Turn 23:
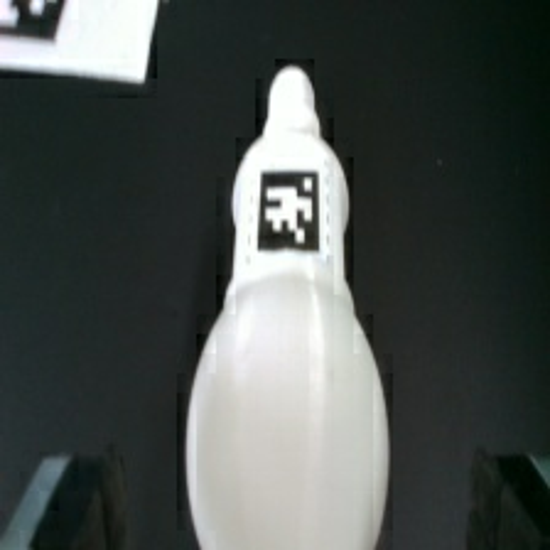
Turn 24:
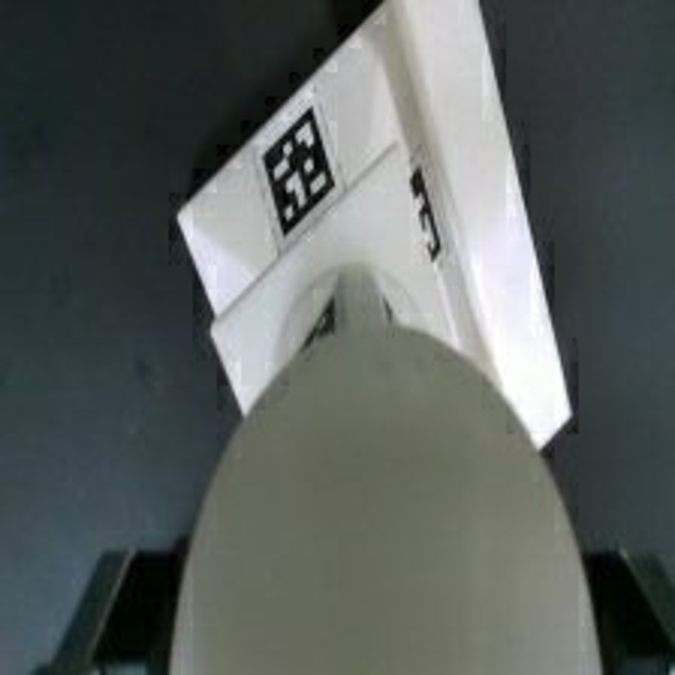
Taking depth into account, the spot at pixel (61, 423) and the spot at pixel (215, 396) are 6.0 centimeters apart.
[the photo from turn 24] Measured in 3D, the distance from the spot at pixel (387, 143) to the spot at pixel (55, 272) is 12.6 centimeters.
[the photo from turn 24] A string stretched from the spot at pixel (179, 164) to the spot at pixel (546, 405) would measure 14.4 centimeters.
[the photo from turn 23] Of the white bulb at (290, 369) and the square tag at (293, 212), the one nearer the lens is the white bulb.
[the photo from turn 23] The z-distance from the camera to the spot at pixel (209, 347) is 11.1 centimeters.
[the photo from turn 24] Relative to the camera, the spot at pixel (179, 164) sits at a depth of 17.5 centimeters.
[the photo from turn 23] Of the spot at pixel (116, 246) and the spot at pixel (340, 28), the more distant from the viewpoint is the spot at pixel (340, 28).
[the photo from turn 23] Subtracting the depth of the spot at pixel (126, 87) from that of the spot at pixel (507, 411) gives -3.9 centimeters.
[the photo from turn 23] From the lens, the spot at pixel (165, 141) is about 18.5 centimeters away.
